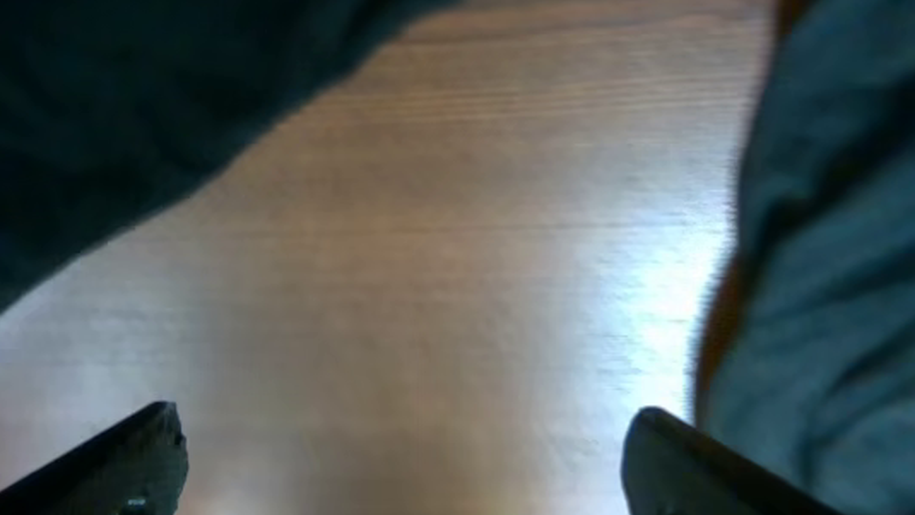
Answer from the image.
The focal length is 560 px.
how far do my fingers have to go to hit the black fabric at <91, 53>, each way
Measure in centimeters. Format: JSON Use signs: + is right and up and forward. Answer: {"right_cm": -11.9, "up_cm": 4.6, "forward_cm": 14.5}
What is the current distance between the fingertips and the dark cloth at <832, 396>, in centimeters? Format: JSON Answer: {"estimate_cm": 21.7}
